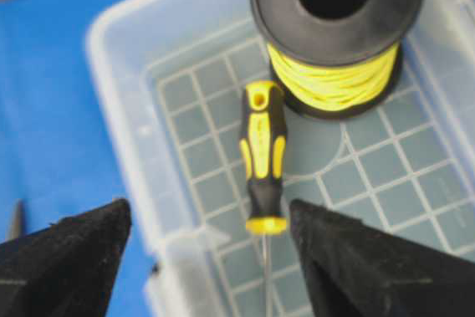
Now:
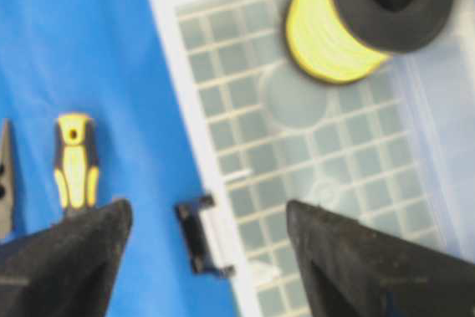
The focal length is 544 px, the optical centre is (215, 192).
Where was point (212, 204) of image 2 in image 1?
[157, 274]
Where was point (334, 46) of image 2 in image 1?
[302, 72]
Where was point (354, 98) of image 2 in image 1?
[375, 127]
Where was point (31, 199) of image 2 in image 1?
hidden
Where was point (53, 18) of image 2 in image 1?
[55, 101]
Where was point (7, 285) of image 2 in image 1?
on the gripper
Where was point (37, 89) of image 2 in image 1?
[46, 169]
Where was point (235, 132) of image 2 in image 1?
[237, 186]
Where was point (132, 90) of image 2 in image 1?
hidden
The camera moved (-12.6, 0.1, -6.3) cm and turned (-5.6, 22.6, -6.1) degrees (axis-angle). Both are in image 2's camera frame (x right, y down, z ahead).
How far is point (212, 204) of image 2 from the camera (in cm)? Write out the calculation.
Match in image 1: (157, 274)
Lens distortion: small
Without the rotation = (157, 274) rotated by (5.6, -22.6, 6.1) degrees = (-88, 207)
Parallax in x = -88 - 212 = -300 px
Pixels from centre = -88 - 215 = -303 px
Depth = (focal length * move right - pixels from centre * move ahead) / parallax = (544 * (-12.6) - (-303) * (-6.3)) / (-300) = (-6854.4 - 1908.9) / (-300) = -8763.3 / (-300) = 29.2 cm
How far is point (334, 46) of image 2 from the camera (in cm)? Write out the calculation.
Match in image 1: (302, 72)
Lens distortion: small
Without the rotation = (302, 72) rotated by (5.6, -22.6, 6.1) degrees = (100, 11)
Parallax in x = 100 - 334 = -234 px
Pixels from centre = 100 - 215 = -115 px
Depth = (focal length * move right - pixels from centre * move ahead) / parallax = (544 * (-12.6) - (-115) * (-6.3)) / (-234) = (-6854.4 - 724.5) / (-234) = -7578.9 / (-234) = 32.4 cm
